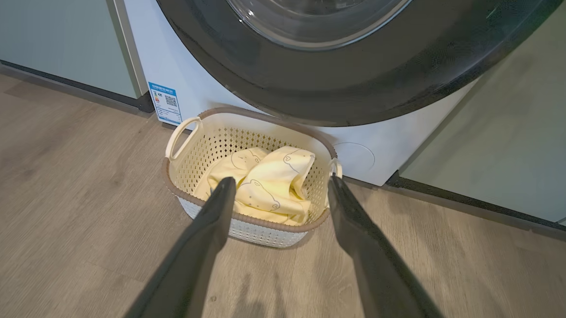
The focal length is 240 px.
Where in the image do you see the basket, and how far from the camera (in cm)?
(187, 173), 46.4 cm

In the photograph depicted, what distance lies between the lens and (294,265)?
1.571 feet

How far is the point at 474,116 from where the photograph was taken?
39.8 cm

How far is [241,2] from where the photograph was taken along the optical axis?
13.70 inches

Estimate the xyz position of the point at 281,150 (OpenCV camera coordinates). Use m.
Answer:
(-0.003, -0.015, 0.426)

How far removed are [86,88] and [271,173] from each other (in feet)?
1.95

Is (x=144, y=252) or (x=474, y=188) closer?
(x=144, y=252)

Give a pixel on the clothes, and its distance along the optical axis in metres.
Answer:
(269, 183), 0.408 metres

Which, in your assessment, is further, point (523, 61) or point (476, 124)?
point (476, 124)

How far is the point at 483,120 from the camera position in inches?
15.73

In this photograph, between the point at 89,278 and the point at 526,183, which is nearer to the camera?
the point at 89,278

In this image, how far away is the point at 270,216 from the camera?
0.40 m

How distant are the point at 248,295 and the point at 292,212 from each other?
0.579ft

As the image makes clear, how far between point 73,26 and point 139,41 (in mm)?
157

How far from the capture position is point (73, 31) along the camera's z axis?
0.46m

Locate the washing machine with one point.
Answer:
(191, 75)

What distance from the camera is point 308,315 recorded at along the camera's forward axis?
0.43 m

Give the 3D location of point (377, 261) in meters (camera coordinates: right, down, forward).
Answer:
(0.025, 0.027, 0.063)

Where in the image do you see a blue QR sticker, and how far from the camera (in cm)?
(166, 102), 56.2 cm

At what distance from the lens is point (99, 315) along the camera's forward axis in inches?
15.02

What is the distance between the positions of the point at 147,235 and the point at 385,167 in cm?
52.4
